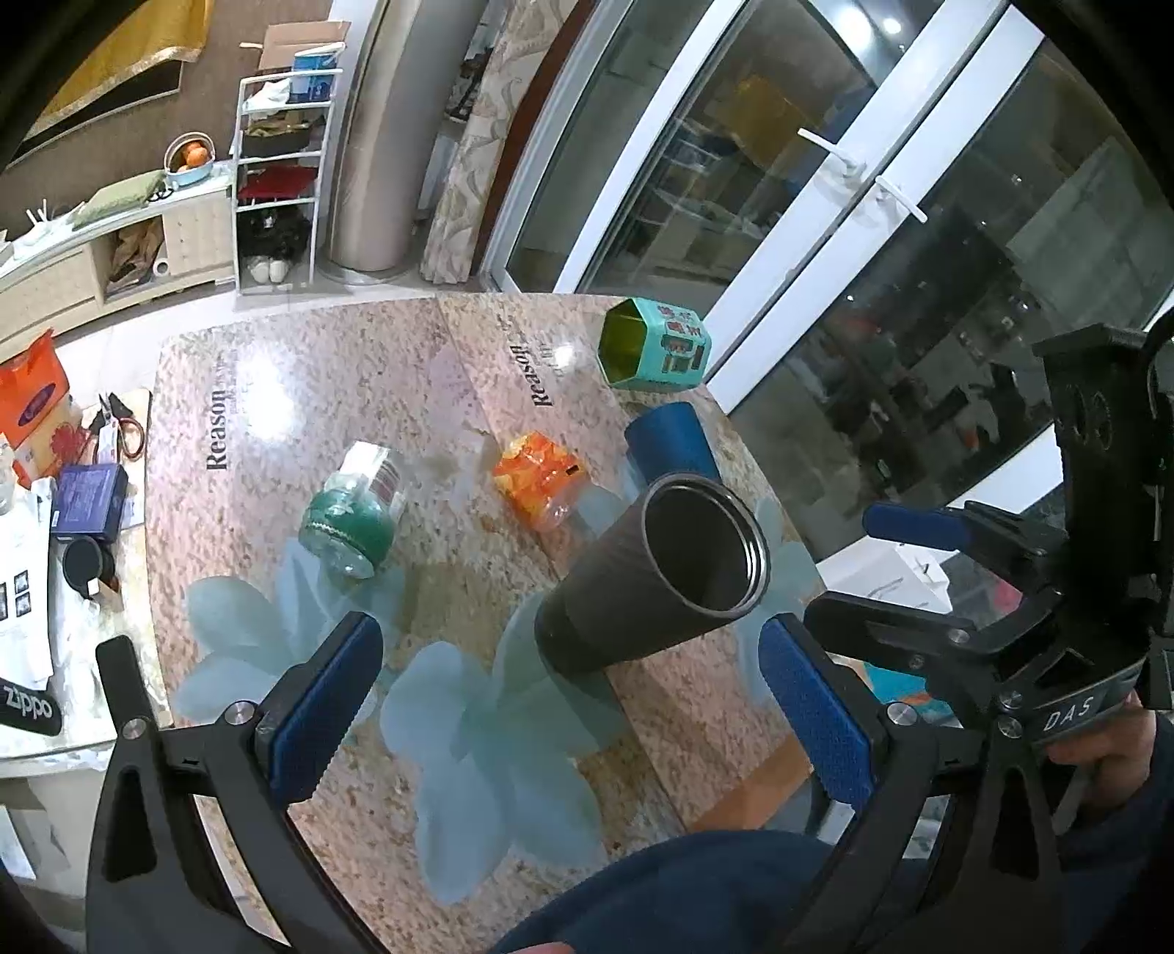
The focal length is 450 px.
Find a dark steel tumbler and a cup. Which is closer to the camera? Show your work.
Dark steel tumbler: pixel (682, 564), depth ≈ 25.2 cm
Cup: pixel (666, 439), depth ≈ 40.5 cm
Comparison: 25.2 < 40.5
Answer: dark steel tumbler
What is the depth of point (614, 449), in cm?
45.4
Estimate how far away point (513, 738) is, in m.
0.277
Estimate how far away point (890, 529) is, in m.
0.181
